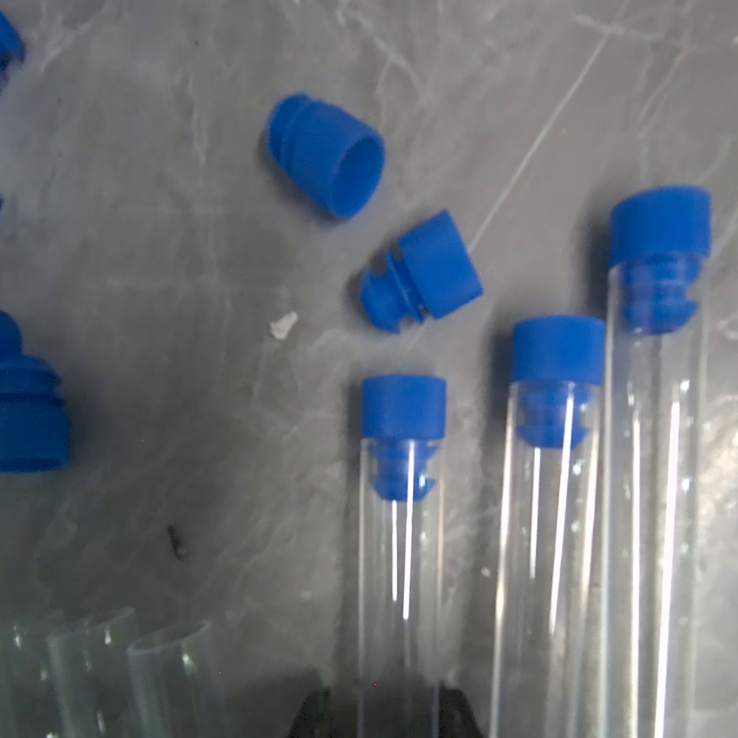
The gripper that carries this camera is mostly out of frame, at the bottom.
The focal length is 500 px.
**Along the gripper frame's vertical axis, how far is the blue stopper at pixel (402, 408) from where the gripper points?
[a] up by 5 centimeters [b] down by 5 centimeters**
[a] up by 5 centimeters

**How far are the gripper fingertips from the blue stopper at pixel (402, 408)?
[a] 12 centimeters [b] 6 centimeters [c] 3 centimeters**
[b] 6 centimeters

